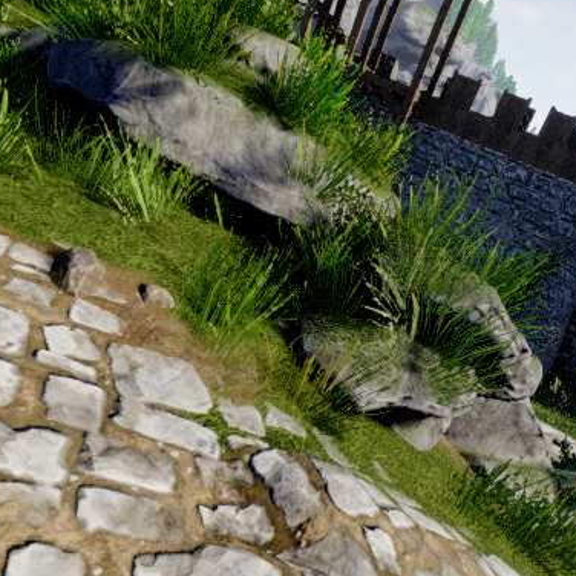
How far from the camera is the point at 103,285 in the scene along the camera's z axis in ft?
9.24

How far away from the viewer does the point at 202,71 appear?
14.5ft

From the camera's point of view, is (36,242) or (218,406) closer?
(218,406)

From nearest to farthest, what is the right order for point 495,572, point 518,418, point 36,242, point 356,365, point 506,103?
point 495,572
point 36,242
point 356,365
point 518,418
point 506,103

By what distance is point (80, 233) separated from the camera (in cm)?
313

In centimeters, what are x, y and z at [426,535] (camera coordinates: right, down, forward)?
(67, 118, 224)

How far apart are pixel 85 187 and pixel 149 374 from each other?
187 cm

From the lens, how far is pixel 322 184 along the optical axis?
4.41 metres

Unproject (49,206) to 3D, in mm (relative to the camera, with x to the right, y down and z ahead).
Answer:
(-1469, -501, 3224)

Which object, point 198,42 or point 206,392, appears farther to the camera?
point 198,42

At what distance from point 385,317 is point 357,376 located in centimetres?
79

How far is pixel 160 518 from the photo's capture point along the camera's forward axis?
174cm

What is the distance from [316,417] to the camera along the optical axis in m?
3.04

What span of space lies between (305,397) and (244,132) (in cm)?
234

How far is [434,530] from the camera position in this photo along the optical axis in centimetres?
241

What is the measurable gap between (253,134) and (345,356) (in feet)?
6.89

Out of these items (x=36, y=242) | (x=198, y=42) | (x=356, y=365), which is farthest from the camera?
(x=198, y=42)

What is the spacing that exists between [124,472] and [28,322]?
86 centimetres

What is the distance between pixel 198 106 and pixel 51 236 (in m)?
1.73

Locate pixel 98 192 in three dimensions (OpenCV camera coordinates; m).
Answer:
(-1.35, -0.68, 3.72)

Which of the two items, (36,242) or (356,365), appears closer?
(36,242)

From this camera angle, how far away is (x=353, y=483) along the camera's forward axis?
2.25m

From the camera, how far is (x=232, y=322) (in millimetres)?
2997
